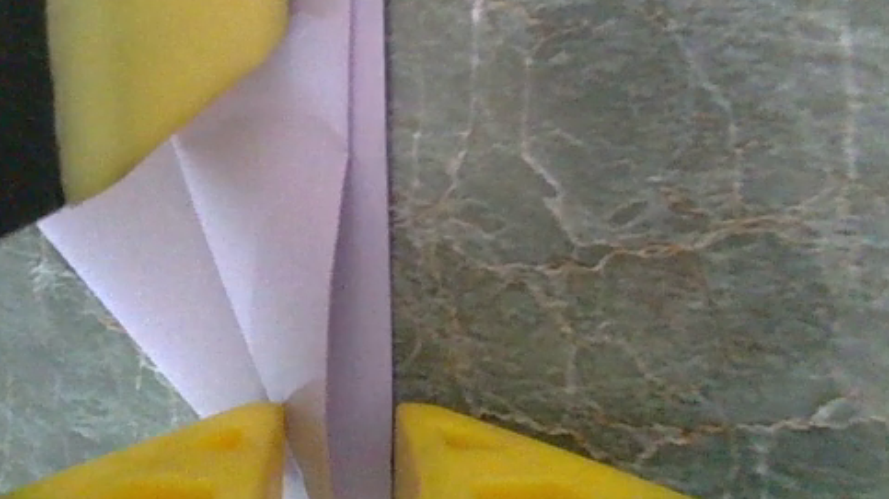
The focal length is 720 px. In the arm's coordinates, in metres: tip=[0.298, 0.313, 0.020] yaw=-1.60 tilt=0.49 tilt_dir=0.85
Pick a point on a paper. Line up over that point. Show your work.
Paper: at (236, 253)
Going straight down, the gripper lands at: (344, 434)
Gap right in the picture ≈ -0.016 m
Gap up in the picture ≈ 0.023 m
Picture right, in the arm's axes = (cos(yaw), sin(yaw)) = (cos(-1.60), sin(-1.60)) = (-0.029, -1.000)
Picture up, in the arm's axes = (-sin(yaw), cos(yaw)) = (1.000, -0.029)
Move = gap right × picture right + gap up × picture up = -0.016 × (-0.029, -1.000) + 0.023 × (1.000, -0.029) = (0.023, 0.015) m
Goal = tip + move = (0.298, 0.313) + (0.023, 0.015) = (0.321, 0.328) m
Distance to move = √(0.023² + 0.015²) = 0.027 m
Lined up to begin with (within 0.02 m)? 0.027 ≥ 0.02, so no
